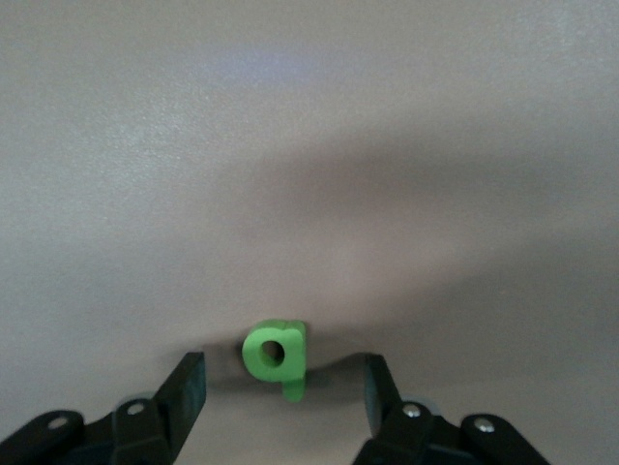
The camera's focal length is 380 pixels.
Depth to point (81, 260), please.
6.0 inches.
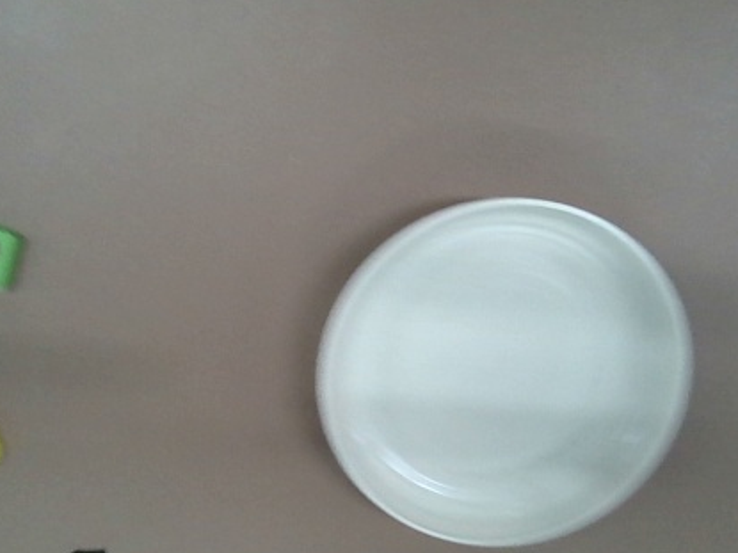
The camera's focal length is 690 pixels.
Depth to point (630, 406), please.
15.2 inches.
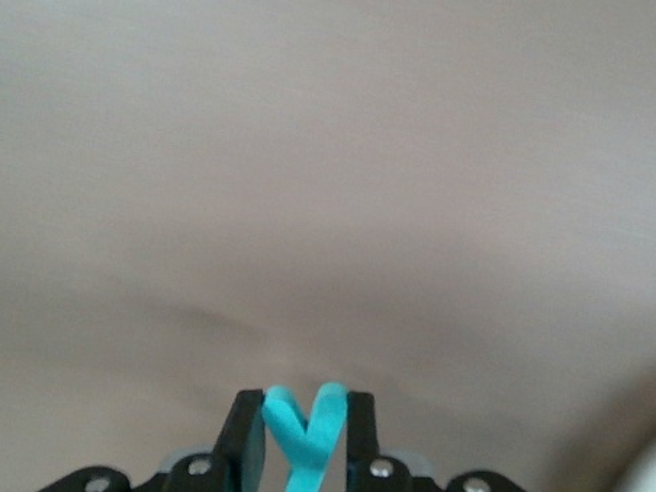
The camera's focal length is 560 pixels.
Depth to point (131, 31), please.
7.3 inches.
